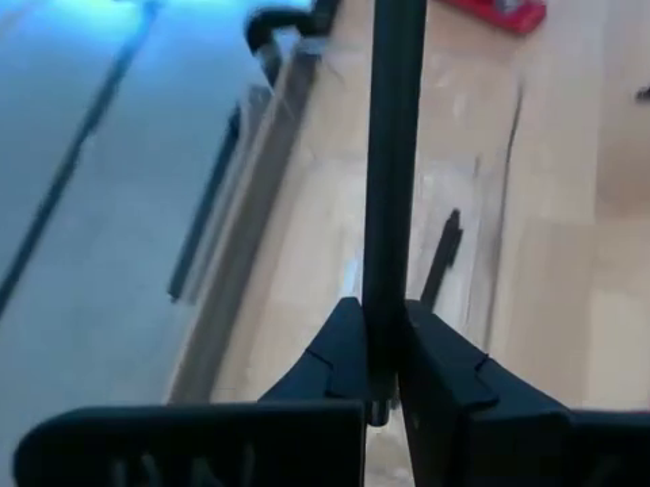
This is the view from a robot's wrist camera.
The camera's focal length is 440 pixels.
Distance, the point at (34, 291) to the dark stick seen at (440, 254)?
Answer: 1.68m
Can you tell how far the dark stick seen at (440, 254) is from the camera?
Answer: I'd say 0.31m.
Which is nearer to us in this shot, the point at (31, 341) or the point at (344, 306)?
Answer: The point at (344, 306) is in front.
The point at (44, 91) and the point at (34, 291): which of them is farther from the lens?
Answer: The point at (44, 91), by depth.
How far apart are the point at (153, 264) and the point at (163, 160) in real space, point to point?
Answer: Close to 0.41m.
